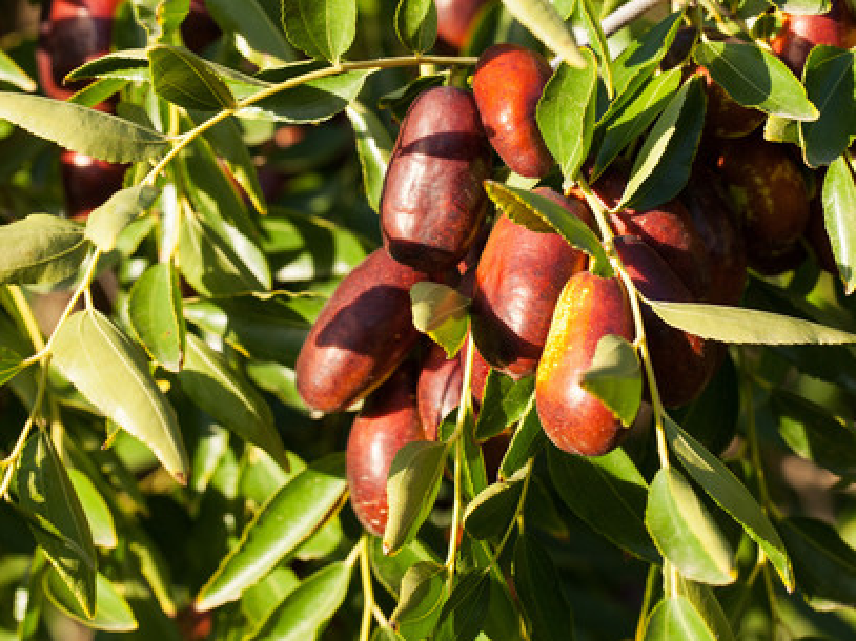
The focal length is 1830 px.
**Question:** Work out how far the point at (812, 570) is from the camera's viewpoint.
(A) 10.0cm
(B) 39.0cm
(C) 5.1cm
(D) 19.8cm
**Answer:** (B)

**Question:** How far is the narrow pointed leaf at (118, 385) from me, looking through this camera?
(A) 8.9cm
(B) 4.7cm
(C) 31.7cm
(D) 16.8cm
**Answer:** (C)

**Question:** Estimate the camera's range to the green leaf at (749, 326).
(A) 16.0cm
(B) 29.3cm
(C) 53.7cm
**Answer:** (B)

**Question:** distance camera the dark green leaf at (57, 520)
(A) 55.0cm
(B) 33.9cm
**Answer:** (B)

**Question:** Could you tell me how far apart the dark green leaf at (57, 520) and the jujube fruit at (436, 181) really are?
(A) 4.1cm
(B) 6.2cm
(C) 9.5cm
(D) 2.7cm
**Answer:** (C)

**Question:** What distance is there between the green leaf at (749, 326) and the narrow pointed leaf at (118, 385)?
(A) 7.6cm
(B) 10.9cm
**Answer:** (B)

